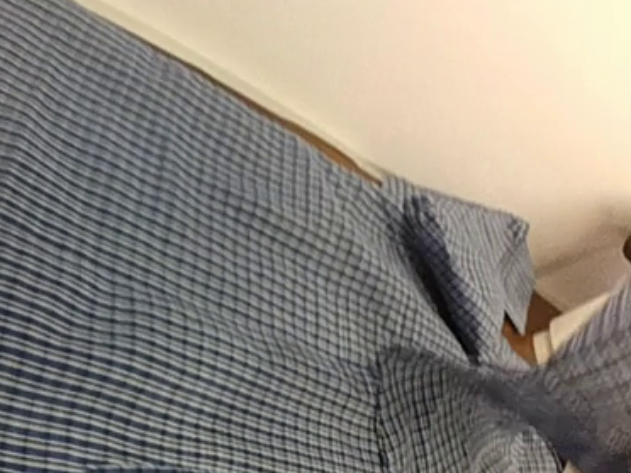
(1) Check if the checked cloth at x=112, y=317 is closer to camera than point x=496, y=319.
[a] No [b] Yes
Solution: b
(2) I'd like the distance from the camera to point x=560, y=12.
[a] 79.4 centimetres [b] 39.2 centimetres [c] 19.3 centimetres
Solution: b
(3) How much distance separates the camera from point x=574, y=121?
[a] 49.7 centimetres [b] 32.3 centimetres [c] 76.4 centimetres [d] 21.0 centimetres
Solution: a
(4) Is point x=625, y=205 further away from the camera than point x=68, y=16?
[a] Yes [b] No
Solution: a
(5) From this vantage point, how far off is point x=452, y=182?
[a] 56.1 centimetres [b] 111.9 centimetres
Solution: a
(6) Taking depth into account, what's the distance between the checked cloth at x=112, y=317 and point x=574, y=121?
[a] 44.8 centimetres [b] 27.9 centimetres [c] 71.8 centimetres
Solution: a
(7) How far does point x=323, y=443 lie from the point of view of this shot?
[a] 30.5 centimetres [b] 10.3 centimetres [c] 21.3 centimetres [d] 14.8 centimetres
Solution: a
